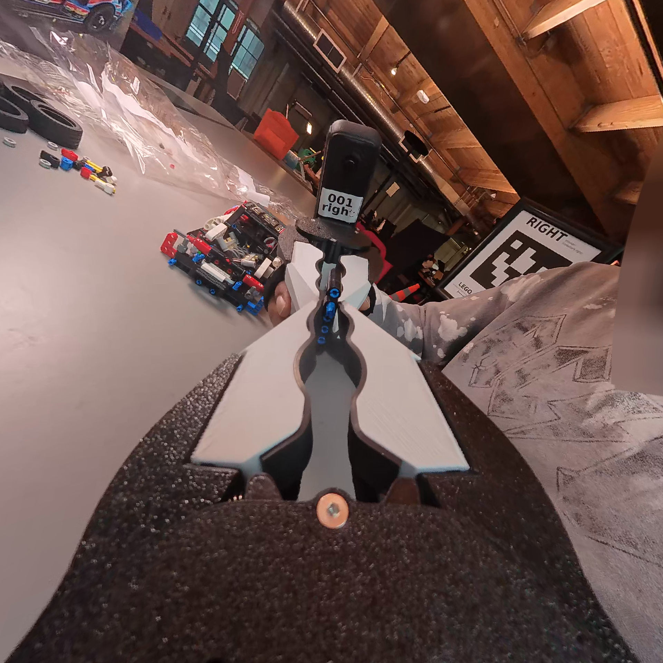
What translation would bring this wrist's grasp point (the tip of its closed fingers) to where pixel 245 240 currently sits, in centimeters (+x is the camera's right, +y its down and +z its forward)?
(-11.3, -10.5, 21.2)

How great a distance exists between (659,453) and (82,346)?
37.7cm

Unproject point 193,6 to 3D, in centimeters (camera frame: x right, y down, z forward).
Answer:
(-181.7, -428.3, 366.4)

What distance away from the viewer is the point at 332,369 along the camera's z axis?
0.36 meters

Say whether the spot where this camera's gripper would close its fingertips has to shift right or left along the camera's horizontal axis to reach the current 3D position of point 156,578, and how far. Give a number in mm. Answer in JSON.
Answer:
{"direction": "left", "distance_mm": 27}

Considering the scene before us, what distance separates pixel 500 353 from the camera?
0.33 meters

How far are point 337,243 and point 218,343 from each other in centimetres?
13.9

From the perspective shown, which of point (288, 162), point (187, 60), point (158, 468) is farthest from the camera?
point (187, 60)

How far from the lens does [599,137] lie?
344.1 cm

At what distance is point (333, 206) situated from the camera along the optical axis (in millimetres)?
269

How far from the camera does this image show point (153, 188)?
0.39 meters

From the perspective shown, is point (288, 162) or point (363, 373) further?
point (288, 162)

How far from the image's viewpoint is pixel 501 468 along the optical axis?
0.206 feet

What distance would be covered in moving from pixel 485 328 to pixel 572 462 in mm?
186

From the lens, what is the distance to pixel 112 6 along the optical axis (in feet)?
1.43

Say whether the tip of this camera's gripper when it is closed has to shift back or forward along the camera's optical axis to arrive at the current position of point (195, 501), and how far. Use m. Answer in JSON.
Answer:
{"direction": "back", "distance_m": 0.096}

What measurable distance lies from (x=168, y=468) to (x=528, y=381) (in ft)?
1.05

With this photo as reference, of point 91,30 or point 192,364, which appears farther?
point 91,30

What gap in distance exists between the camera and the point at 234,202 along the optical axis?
59.6cm

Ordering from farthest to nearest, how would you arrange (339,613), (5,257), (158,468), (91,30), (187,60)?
(187,60)
(91,30)
(5,257)
(158,468)
(339,613)

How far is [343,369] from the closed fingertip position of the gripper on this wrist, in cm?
23.4

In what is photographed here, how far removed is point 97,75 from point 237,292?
1.442 ft

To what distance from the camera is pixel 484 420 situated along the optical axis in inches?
2.91

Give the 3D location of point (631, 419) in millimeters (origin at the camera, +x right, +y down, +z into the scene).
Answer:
(221, 64, 204)

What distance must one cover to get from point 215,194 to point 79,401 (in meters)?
0.52

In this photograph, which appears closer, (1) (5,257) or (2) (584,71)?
(1) (5,257)

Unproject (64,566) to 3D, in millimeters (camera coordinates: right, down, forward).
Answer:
(-102, 90, 106)
